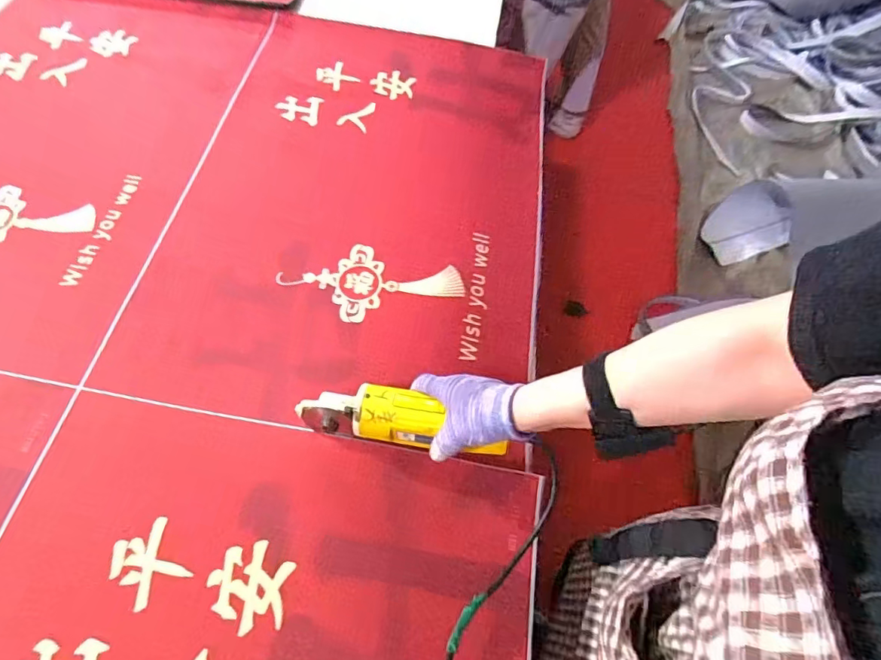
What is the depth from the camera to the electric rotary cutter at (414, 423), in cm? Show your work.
Opposite edges: (294, 409), (507, 443)
Real span parallel to the image plane ≈ 24.5 cm
Span in pixels = √((507 - 294)² + (443 - 409)²) = 216 px
Focal length ≈ 480 px
Depth = focal length × real span / span in pixels = 480 × 24.5 / 216 = 54.4 cm
